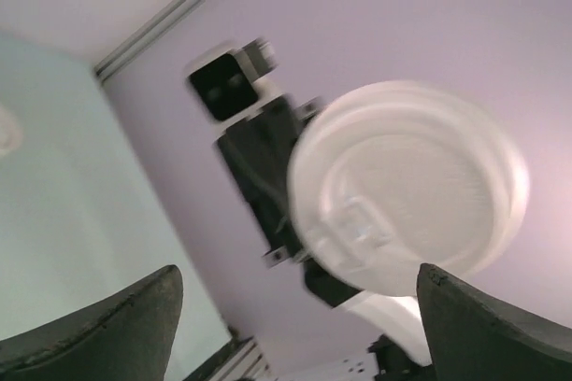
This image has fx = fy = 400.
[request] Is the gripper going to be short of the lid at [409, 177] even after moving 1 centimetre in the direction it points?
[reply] yes
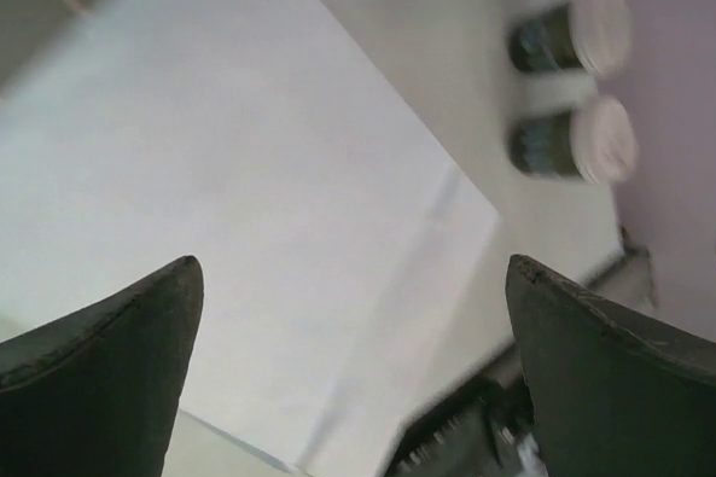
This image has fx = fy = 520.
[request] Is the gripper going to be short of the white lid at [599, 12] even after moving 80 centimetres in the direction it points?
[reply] no
